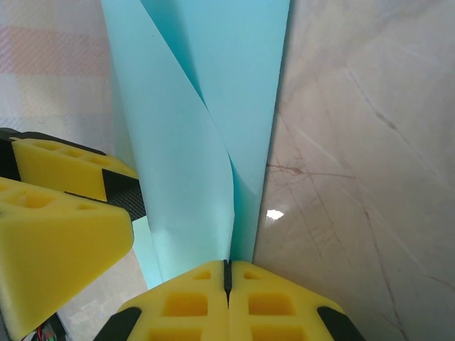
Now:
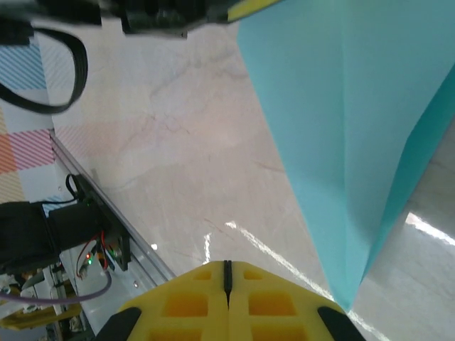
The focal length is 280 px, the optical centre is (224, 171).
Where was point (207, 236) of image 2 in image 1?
out of view
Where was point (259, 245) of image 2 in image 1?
out of view
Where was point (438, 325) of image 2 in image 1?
out of view
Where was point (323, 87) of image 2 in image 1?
hidden
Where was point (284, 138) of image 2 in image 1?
hidden
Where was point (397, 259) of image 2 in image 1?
out of view
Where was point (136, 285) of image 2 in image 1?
out of view
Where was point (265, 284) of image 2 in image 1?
on the gripper
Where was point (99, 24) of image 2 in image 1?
moved
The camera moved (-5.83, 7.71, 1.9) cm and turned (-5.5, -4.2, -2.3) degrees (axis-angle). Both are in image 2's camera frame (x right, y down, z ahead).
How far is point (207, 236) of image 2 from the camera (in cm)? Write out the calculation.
Match in image 1: out of view, so can't triangulate
Depth by eye ≈ 21.7 cm
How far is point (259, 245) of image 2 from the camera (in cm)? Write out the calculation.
Match in image 1: out of view, so can't triangulate
Depth by eye ≈ 17.4 cm
